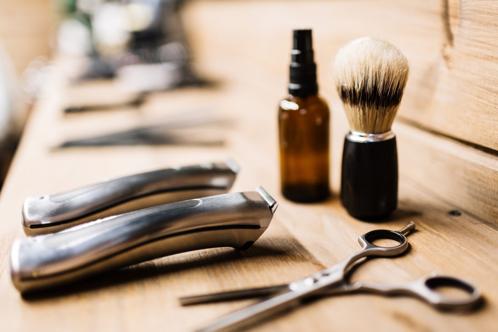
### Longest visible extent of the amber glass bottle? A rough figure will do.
Roughly 5 in.

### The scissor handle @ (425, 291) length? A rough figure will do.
Roughly 3 in.

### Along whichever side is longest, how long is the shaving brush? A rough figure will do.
Roughly 4 in.

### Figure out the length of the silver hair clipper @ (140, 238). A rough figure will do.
Roughly 6 in.

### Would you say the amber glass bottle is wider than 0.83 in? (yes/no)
Yes.

